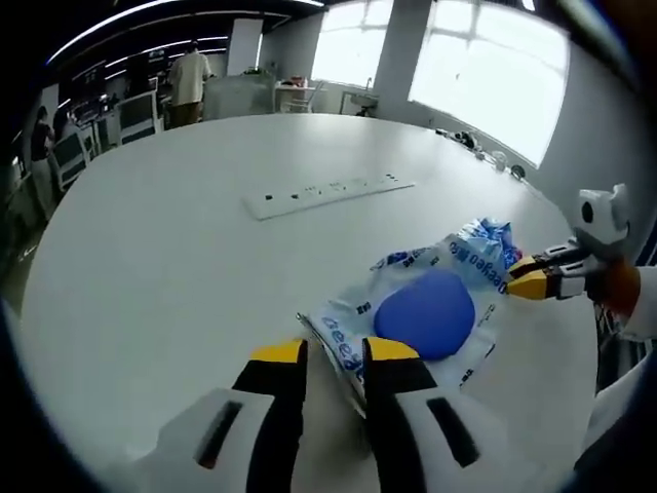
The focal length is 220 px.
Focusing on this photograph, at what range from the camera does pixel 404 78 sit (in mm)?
2027

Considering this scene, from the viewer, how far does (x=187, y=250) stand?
175mm

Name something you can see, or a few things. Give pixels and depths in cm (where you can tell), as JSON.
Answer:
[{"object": "white power strip", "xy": [329, 192], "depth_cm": 29.3}, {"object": "white table", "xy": [154, 267], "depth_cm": 15.1}, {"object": "clear printed bag", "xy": [473, 266]}]

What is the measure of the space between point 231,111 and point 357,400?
1.426 meters

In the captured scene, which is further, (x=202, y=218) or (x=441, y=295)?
(x=202, y=218)

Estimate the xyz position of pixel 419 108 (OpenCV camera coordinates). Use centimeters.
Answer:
(101.6, -163.5, 208.5)

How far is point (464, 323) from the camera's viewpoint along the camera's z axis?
156 millimetres

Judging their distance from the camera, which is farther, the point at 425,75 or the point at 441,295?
the point at 425,75

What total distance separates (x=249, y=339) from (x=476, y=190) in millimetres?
586

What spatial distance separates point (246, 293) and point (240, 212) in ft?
0.362

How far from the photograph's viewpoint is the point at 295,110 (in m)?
2.422

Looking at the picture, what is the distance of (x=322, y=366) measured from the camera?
129 millimetres

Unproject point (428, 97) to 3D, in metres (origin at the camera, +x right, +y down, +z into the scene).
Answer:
(1.125, -1.769, 1.977)

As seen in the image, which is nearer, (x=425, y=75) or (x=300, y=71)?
(x=425, y=75)

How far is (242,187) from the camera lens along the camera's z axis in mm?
268

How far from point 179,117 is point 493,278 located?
2.677 m

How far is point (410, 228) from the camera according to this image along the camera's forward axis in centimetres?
26.7

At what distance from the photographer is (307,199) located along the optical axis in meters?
0.270
